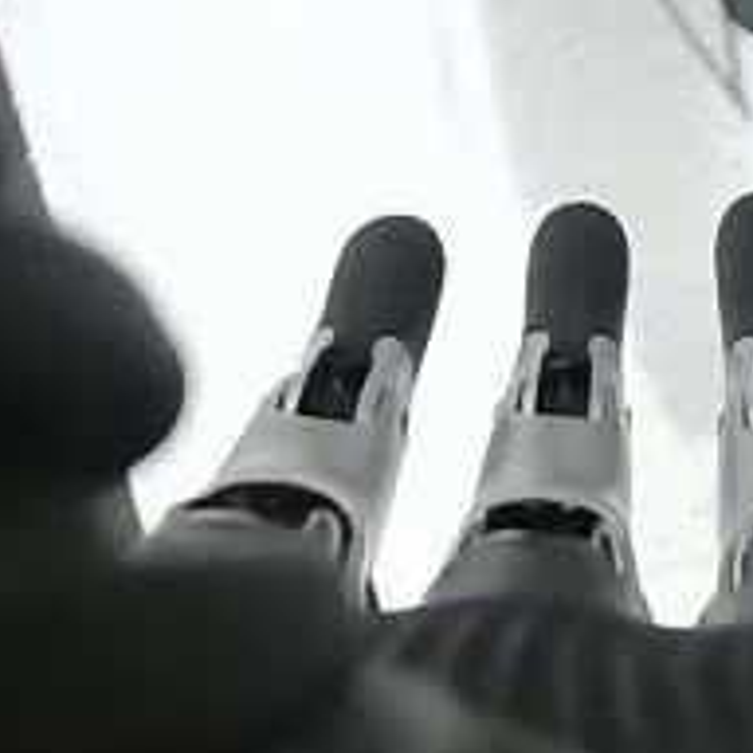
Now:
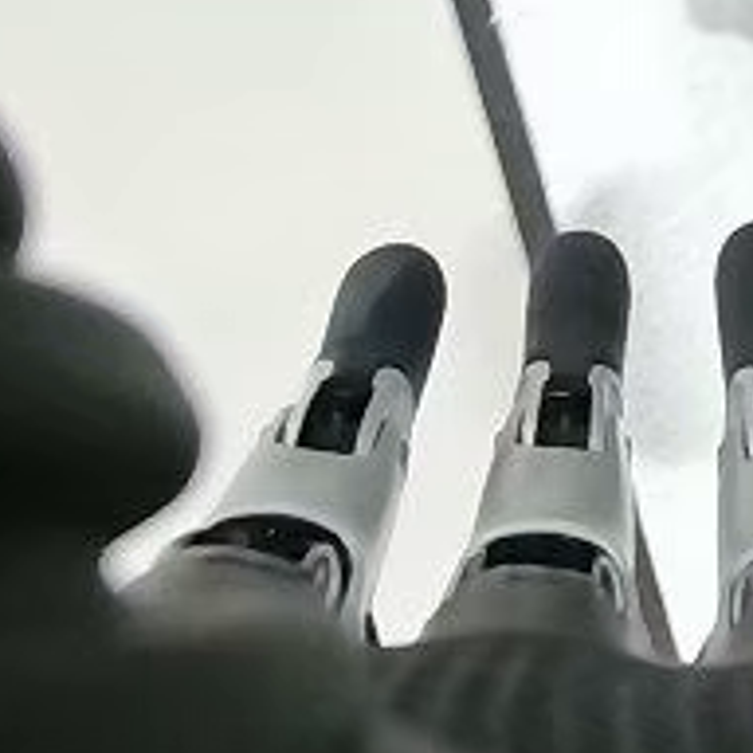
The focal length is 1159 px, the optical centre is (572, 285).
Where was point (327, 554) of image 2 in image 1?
on the gripper
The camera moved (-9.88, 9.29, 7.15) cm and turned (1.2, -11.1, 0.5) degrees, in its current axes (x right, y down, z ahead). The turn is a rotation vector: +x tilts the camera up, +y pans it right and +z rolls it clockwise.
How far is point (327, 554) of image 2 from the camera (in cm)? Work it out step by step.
Match in image 1: it moves with the camera, so can't triangulate
Depth by eye ≈ 9.6 cm
